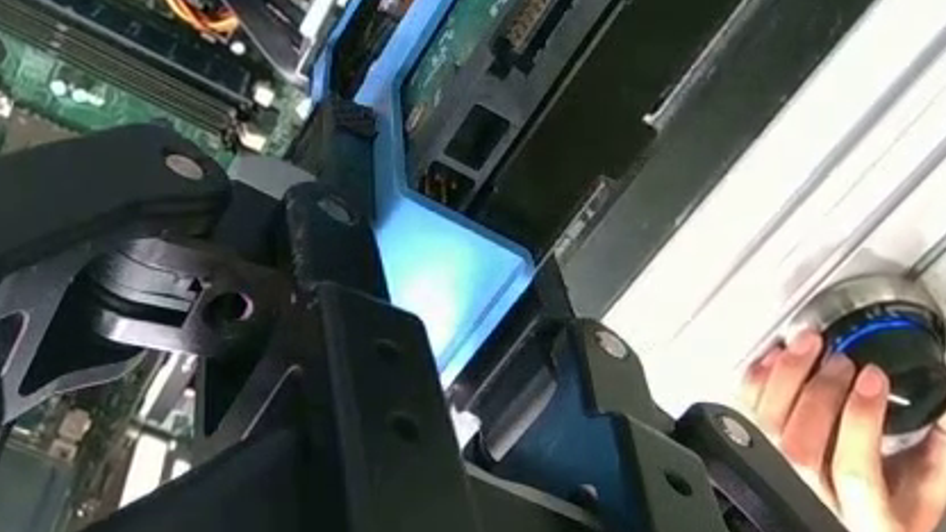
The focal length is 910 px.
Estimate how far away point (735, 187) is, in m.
0.420
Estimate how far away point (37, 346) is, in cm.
9.6
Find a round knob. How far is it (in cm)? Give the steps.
Pixel: (892, 342)
Endpoints: (842, 280), (941, 414)
Apparent size = √((941 - 842)² + (414 - 280)²) = 167 px
Actual size ≈ 7.5 cm
Depth = focal length × actual size / apparent size = 910 × 7.5 / 167 = 40.9 cm
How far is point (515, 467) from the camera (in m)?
0.118
